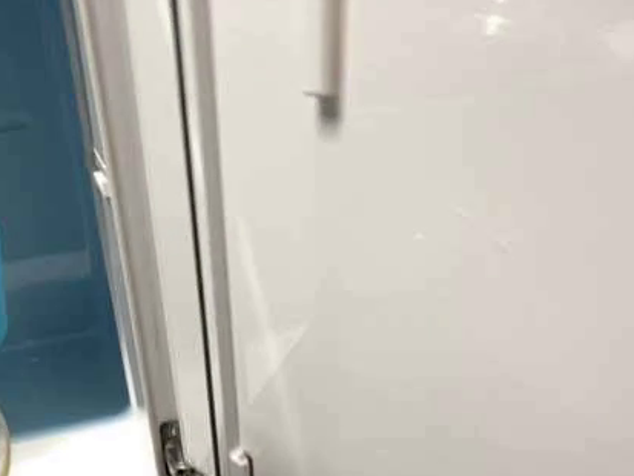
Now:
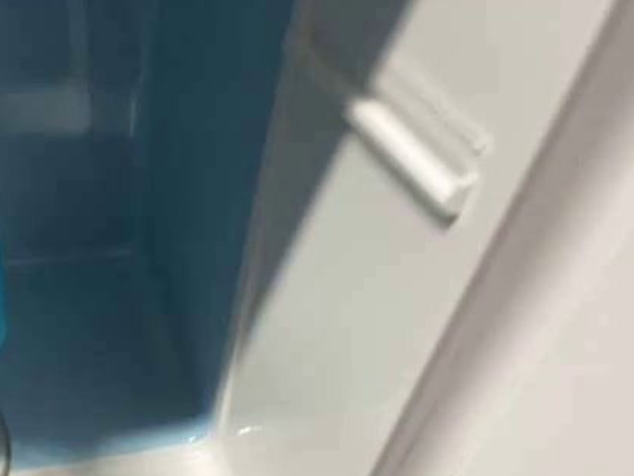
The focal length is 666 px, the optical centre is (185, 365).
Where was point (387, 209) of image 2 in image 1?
[111, 214]
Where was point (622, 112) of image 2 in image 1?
[134, 143]
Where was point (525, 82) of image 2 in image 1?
[106, 141]
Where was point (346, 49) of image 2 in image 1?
[93, 155]
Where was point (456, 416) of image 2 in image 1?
[161, 303]
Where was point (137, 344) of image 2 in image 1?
[95, 375]
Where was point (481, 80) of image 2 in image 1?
[104, 147]
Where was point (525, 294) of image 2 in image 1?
[149, 228]
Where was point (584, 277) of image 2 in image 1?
[156, 211]
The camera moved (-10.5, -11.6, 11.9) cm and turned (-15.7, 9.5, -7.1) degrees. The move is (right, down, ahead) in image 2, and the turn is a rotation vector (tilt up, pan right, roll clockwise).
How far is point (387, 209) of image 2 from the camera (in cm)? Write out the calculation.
Same point in image 1: (111, 214)
Lens distortion: small
Without the rotation = (111, 214) rotated by (15.7, -9.5, 7.1) degrees = (15, -22)
Parallax in x = 15 - 387 = -372 px
Pixels from centre = 15 - 185 = -170 px
Depth = (focal length * move right - pixels from centre * move ahead) / parallax = (666 * (-10.5) - (-170) * 11.9) / (-372) = (-6993 - (-2023)) / (-372) = -4970 / (-372) = 13.4 cm
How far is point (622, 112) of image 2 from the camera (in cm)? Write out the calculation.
Same point in image 1: (134, 143)
Lens distortion: too large to triangulate
Depth: about 9.5 cm
